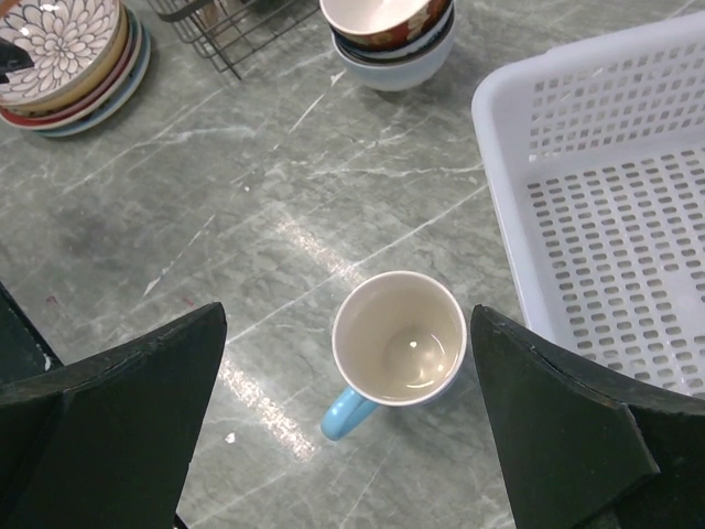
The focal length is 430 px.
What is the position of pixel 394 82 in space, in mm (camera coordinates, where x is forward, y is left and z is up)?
(409, -32, 171)

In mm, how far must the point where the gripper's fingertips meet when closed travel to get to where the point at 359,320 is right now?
144

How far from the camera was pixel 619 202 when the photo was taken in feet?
1.180

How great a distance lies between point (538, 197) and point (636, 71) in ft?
0.377

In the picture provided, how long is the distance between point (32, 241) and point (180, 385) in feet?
1.691

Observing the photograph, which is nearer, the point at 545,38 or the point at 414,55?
the point at 414,55

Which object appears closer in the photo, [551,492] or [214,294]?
[551,492]

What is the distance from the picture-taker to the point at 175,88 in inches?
21.18

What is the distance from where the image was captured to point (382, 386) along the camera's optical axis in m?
0.295

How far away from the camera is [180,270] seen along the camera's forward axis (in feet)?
1.443

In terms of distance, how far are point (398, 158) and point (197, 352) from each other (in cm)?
34.1

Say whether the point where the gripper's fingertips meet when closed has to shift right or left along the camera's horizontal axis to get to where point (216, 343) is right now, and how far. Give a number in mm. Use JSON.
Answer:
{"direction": "left", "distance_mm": 42}

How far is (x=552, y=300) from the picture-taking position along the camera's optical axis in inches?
13.52

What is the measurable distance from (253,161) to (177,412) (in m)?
0.392

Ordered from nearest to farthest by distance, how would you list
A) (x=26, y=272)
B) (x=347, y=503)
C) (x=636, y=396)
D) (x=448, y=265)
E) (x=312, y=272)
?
(x=636, y=396), (x=347, y=503), (x=448, y=265), (x=312, y=272), (x=26, y=272)

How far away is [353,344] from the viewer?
0.945ft

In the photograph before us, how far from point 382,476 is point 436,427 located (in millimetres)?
56

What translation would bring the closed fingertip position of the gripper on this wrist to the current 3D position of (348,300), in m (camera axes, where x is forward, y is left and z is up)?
(0.127, 0.003, -0.006)

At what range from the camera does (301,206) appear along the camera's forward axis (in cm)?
43.4

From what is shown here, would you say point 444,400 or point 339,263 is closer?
point 444,400

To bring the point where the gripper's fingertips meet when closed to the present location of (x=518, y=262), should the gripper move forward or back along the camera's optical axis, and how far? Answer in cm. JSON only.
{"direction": "forward", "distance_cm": 11.1}

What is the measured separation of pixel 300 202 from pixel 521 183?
0.692 feet

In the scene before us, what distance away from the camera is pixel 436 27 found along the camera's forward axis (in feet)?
1.201

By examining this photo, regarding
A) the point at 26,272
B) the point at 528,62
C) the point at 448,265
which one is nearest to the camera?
the point at 528,62

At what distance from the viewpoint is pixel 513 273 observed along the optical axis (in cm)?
26.1

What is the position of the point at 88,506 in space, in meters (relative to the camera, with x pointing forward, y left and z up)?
(0.079, 0.050, -0.045)

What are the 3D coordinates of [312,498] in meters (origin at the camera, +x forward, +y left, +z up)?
(0.337, 0.038, -0.185)
